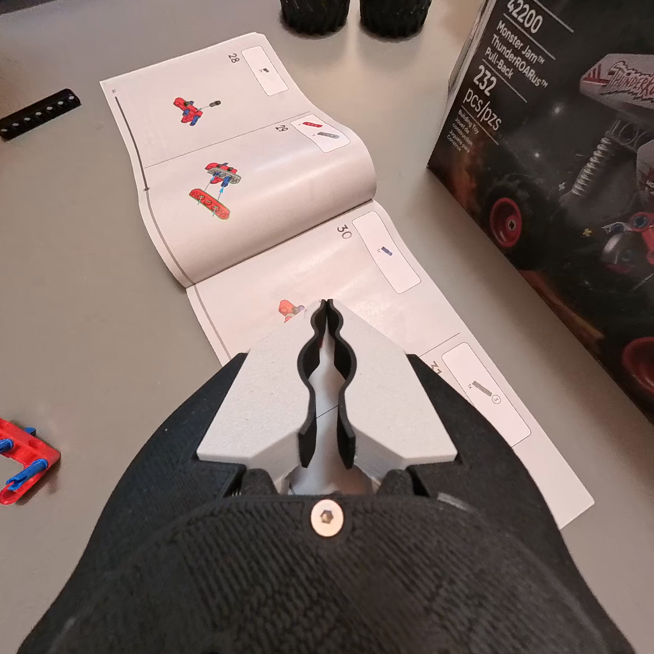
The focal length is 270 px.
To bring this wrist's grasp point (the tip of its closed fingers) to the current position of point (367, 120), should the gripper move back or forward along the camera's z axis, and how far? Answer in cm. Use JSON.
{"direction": "forward", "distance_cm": 4.4}

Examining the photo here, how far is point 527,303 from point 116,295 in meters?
0.24

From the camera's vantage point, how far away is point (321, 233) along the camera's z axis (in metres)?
0.17

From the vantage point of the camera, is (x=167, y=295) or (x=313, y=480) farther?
(x=167, y=295)

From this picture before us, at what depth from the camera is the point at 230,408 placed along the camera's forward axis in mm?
75

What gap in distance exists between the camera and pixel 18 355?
147mm

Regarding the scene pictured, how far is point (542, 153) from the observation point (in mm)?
122

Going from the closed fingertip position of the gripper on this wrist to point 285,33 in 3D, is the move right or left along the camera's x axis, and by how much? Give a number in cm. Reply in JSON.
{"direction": "left", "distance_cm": 3.3}

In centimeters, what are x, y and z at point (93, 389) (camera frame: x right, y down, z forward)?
(-12.1, 3.3, 14.2)

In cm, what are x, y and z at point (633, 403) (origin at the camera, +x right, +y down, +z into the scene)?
(15.9, 4.0, 14.2)

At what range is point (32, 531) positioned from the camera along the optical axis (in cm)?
12.4

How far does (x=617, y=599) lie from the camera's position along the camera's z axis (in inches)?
4.69

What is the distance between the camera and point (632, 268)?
114 millimetres

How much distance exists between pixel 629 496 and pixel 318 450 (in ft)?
0.49

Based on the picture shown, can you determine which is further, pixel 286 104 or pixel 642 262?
pixel 286 104

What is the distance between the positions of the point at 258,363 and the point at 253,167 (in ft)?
0.40

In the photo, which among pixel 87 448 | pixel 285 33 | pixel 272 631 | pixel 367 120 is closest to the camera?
pixel 272 631

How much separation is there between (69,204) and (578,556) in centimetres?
33.4

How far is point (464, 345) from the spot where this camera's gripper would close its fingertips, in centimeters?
7.9

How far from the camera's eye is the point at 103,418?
0.14m

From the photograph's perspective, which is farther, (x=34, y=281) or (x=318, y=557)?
(x=34, y=281)

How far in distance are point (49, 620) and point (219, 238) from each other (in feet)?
0.47

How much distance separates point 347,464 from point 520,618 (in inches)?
3.61

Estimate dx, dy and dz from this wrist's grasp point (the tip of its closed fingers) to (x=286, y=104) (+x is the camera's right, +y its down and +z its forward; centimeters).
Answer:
(-2.9, -14.7, 4.6)

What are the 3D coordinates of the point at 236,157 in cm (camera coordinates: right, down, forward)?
(-5.4, -10.1, 16.4)

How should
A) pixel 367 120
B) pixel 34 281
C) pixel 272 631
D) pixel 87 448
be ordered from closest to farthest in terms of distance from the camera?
pixel 272 631 → pixel 87 448 → pixel 34 281 → pixel 367 120

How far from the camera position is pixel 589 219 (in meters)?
0.12
